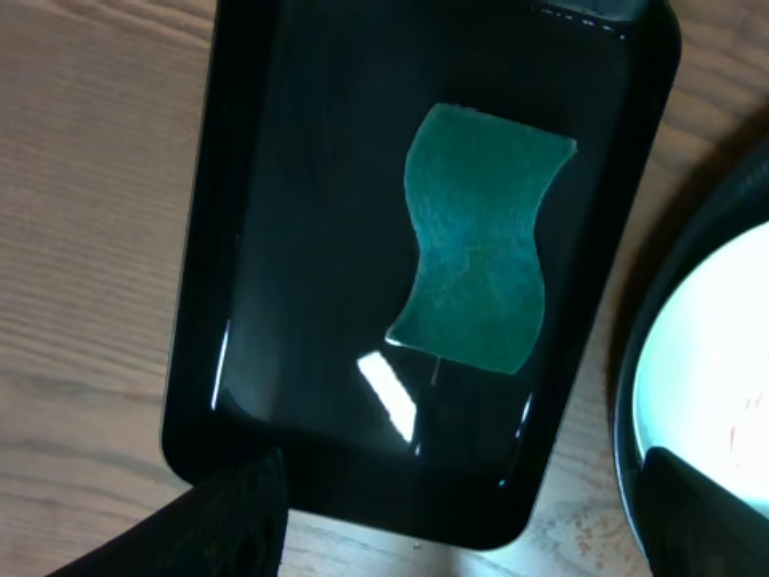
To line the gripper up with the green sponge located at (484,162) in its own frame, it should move 1 cm to the right and 2 cm up.
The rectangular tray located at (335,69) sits 22 cm from the gripper's fingertips.
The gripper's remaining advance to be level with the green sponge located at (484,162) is 16 cm.
